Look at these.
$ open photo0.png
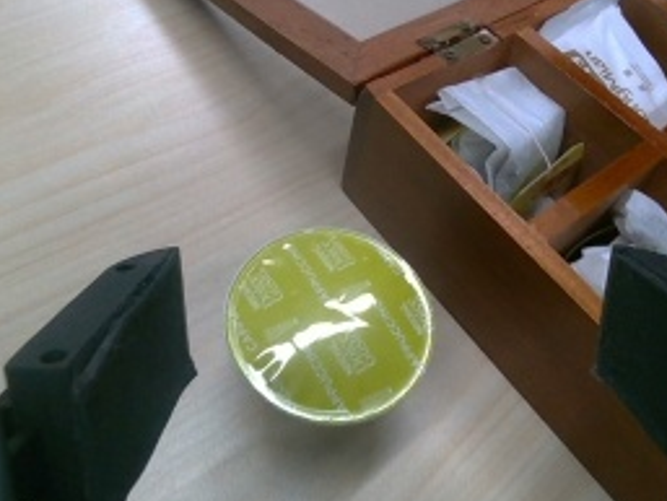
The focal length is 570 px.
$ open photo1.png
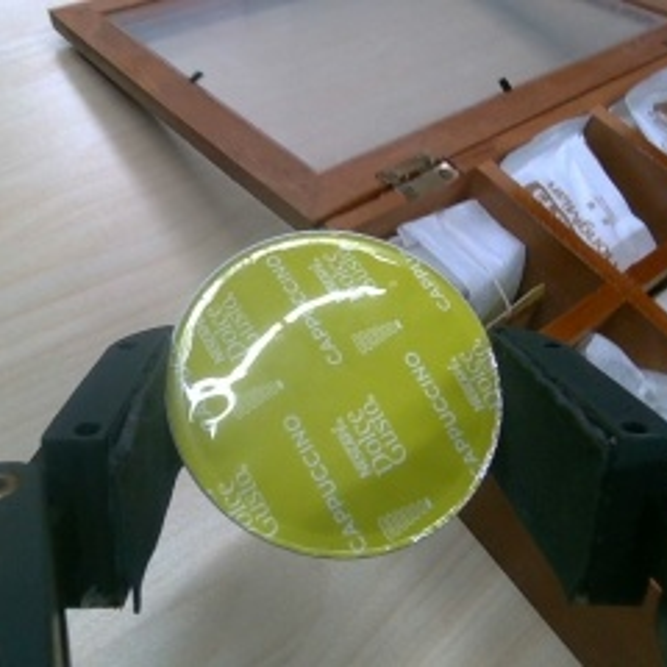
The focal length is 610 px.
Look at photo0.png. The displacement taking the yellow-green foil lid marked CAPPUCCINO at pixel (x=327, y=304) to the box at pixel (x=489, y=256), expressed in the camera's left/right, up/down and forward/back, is 44 millimetres right, 12 millimetres up and 11 millimetres forward.
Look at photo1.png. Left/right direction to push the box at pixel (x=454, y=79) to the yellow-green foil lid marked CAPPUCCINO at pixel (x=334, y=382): left.
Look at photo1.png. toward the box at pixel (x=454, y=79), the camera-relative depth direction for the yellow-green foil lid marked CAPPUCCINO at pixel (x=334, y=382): farther
